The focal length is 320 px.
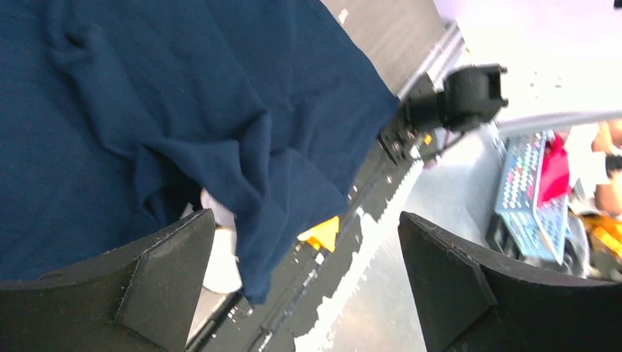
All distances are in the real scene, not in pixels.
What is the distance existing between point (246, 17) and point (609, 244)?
75.00 inches

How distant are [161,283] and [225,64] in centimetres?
28.7

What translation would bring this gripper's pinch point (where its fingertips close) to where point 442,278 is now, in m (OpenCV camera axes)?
(0.045, 0.014, -0.050)

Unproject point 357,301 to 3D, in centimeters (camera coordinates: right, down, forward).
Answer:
(6.5, 17.3, 43.9)

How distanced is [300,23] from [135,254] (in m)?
0.390

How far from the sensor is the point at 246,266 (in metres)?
0.223

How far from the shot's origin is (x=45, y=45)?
24.3 centimetres

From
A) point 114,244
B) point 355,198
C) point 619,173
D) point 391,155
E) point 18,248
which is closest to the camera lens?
point 18,248

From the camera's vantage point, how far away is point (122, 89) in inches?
9.86

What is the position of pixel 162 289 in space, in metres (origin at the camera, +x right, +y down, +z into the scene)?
(-0.045, 0.034, 0.096)

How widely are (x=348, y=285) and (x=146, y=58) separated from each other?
0.356 metres

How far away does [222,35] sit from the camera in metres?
0.335

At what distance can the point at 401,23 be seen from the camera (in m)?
0.564

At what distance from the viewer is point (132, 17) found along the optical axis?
0.281 m

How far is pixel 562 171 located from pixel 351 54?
2.421 ft

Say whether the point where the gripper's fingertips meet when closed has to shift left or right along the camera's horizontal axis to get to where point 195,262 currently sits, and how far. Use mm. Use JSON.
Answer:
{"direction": "left", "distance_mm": 42}

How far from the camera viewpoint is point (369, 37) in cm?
50.3

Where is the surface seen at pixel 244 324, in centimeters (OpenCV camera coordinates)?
(-7.0, 15.7, 33.4)

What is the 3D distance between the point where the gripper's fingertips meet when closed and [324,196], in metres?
0.207

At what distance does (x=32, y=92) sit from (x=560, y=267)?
1.443m

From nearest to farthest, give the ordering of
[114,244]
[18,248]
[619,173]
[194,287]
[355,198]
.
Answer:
[194,287] < [18,248] < [114,244] < [355,198] < [619,173]

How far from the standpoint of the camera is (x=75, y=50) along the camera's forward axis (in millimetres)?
251

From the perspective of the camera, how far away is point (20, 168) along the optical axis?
0.751ft

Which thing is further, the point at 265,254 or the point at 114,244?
the point at 114,244

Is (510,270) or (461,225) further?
(461,225)

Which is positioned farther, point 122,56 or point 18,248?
point 122,56

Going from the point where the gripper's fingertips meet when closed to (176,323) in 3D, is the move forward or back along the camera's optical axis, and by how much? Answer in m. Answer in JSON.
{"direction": "back", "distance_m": 0.043}
